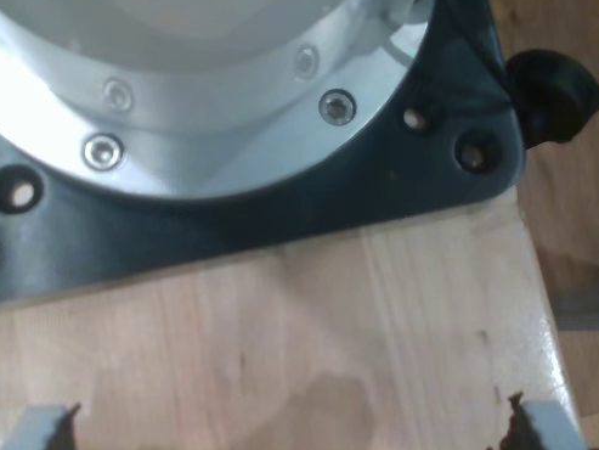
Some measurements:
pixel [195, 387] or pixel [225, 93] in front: pixel [225, 93]
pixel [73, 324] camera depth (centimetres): 17.6
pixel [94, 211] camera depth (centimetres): 17.4
